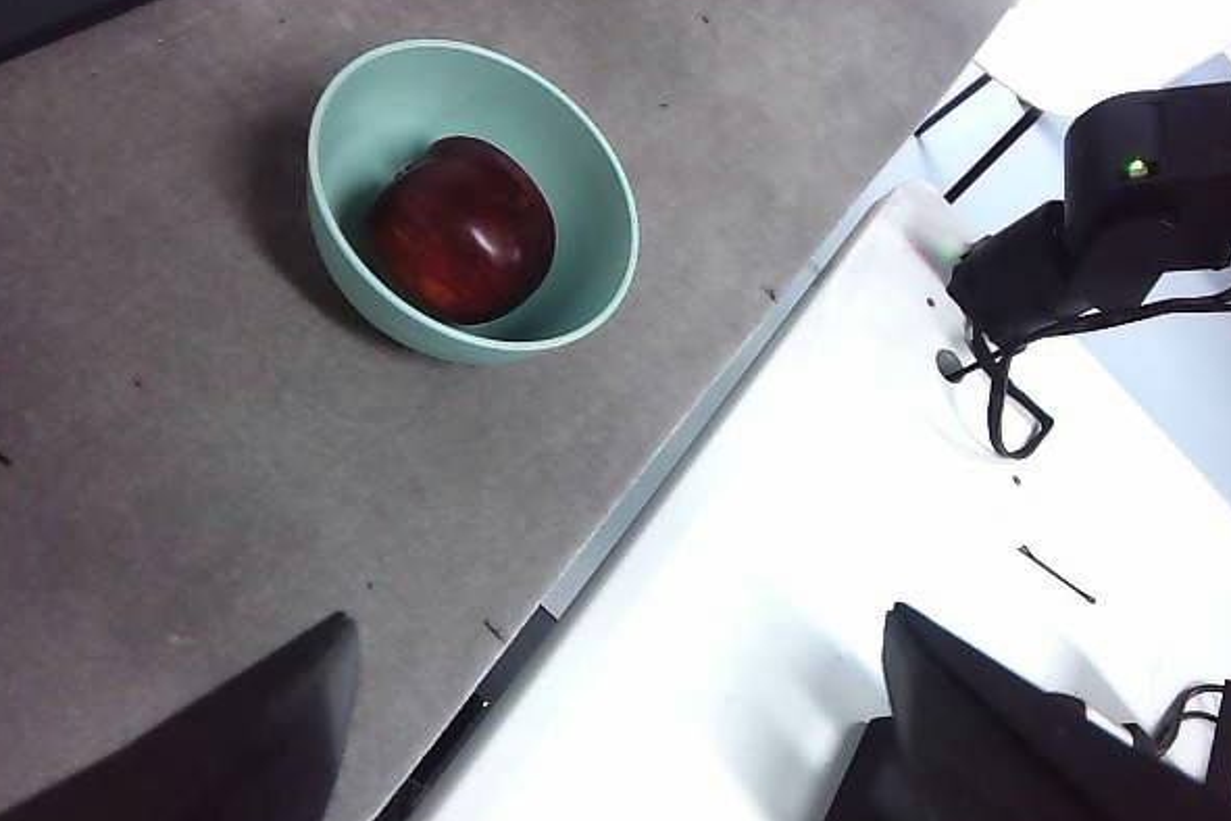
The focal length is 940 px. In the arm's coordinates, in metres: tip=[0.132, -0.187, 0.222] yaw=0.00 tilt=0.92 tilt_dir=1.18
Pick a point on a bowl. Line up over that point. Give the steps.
Bowl: pixel (578, 305)
Spot straight below the gripper: (327, 782)
Gap right in the image ≈ 0.061 m
Gap up in the image ≈ 0.164 m
Image right, in the arm's axes = (cos(yaw), sin(yaw)) = (cos(0.00), sin(0.00)) = (1.000, 0.000)
Image up, in the arm's axes = (-sin(yaw), cos(yaw)) = (0.000, 1.000)
Move = gap right × image right + gap up × image up = 0.061 × (1.000, 0.000) + 0.164 × (0.000, 1.000) = (0.061, 0.164) m
Target = tip + move = (0.132, -0.187) + (0.061, 0.164) = (0.193, -0.023) m
Distance to move = √(0.061² + 0.164²) = 0.175 m
Lined up before moving (within 0.02 m)? 0.175 ≥ 0.02, so no
